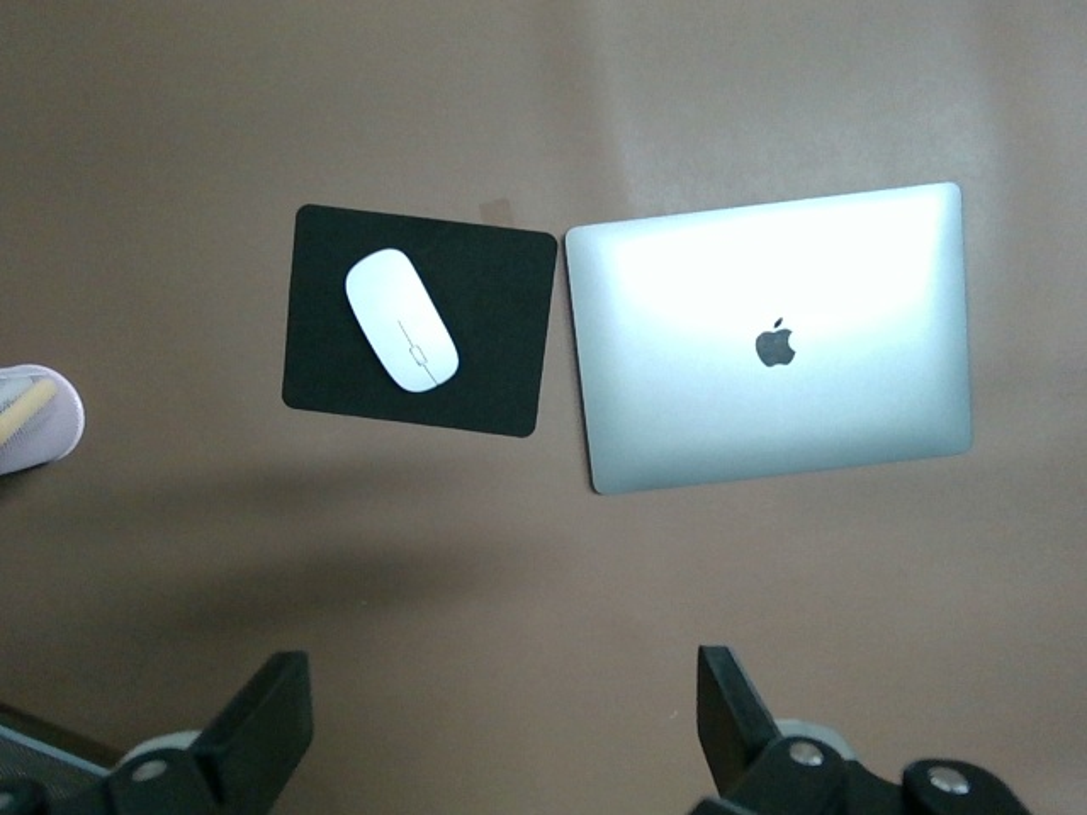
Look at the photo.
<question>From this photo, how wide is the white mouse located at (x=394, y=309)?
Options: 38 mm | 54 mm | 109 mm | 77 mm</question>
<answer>54 mm</answer>
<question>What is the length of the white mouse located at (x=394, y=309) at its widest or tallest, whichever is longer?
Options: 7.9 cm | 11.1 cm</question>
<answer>11.1 cm</answer>
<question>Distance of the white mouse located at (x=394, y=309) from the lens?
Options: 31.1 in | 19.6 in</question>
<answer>19.6 in</answer>
